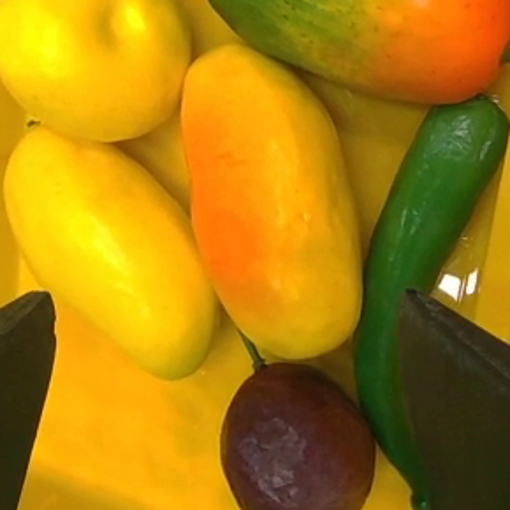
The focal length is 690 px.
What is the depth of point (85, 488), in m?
0.354
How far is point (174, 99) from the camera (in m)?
0.267
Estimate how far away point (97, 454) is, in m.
0.349
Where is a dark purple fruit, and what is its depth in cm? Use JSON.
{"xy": [298, 445], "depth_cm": 24.4}
